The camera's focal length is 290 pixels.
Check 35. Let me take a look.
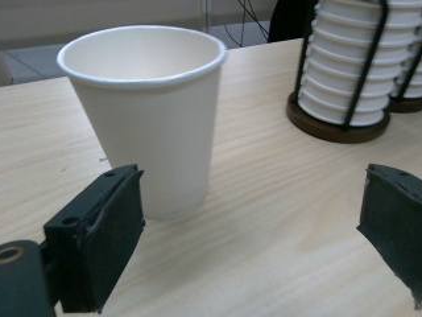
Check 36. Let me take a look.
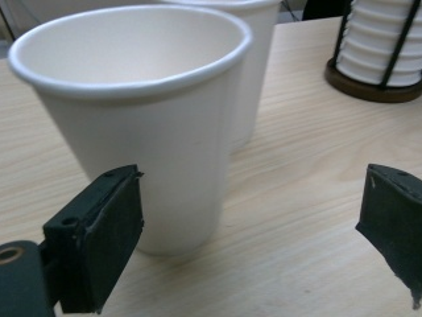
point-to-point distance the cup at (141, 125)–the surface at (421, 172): 21.0 centimetres.
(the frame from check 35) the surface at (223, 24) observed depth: 166.4 centimetres.
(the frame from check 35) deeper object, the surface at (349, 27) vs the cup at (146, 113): The surface at (349, 27).
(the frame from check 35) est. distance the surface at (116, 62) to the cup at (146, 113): 6.8 centimetres.
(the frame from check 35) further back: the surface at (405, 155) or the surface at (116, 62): The surface at (405, 155).
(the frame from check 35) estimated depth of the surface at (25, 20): 132.1 centimetres.
